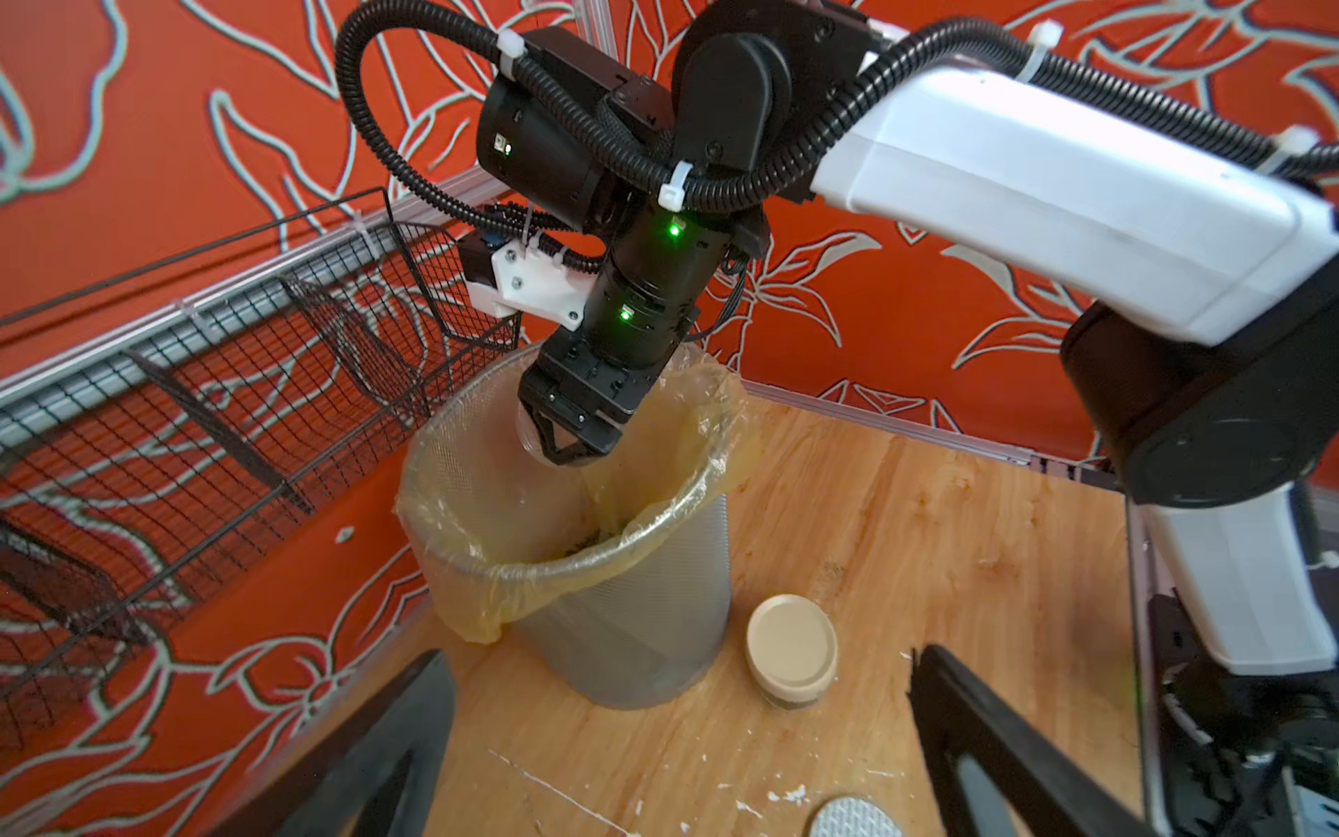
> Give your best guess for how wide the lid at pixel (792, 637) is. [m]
roughly 0.078 m
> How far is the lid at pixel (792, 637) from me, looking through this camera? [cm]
roughly 42.5 cm
